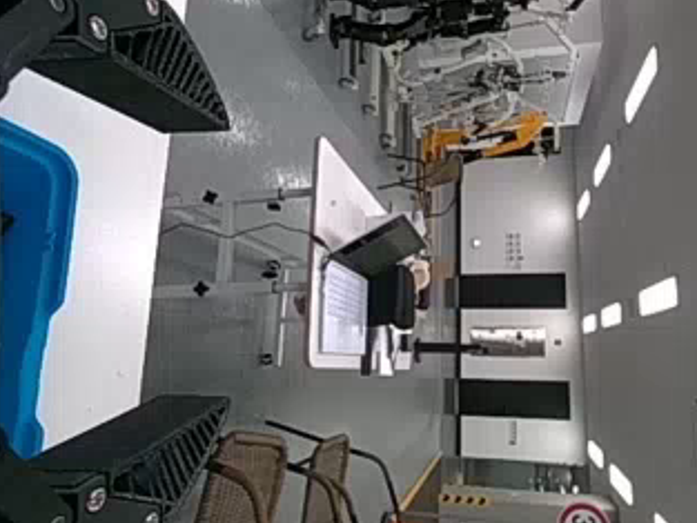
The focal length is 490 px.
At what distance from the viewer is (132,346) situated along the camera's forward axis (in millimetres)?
553

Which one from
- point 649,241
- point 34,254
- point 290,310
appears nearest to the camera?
point 34,254

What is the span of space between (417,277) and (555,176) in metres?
7.104

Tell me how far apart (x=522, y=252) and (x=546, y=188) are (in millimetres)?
1220

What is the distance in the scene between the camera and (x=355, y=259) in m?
1.336

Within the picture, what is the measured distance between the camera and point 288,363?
265.0cm

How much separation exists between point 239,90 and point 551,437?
8356 millimetres

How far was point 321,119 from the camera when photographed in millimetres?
3207

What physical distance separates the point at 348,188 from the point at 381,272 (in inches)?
11.60

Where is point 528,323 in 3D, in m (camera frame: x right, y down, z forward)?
(3.249, 1.123, 8.378)

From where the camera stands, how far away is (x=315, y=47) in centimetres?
310.0

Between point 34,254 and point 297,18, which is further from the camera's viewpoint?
point 297,18

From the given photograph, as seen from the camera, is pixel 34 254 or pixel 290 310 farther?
pixel 290 310

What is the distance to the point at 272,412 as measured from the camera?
97.18 inches

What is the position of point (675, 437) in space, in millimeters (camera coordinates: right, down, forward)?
(3044, 1645, 4153)

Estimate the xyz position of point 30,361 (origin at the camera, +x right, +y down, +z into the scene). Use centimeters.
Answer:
(-22.3, 7.1, 36.8)

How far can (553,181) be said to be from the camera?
8.152 m

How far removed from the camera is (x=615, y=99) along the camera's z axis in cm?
620.7

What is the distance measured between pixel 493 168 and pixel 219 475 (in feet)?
26.543

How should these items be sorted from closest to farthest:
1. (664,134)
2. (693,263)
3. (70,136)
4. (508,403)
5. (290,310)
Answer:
(70,136), (290,310), (693,263), (664,134), (508,403)

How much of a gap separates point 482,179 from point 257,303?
7003mm

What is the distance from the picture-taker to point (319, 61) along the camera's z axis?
3152mm

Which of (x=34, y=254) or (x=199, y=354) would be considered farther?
(x=199, y=354)
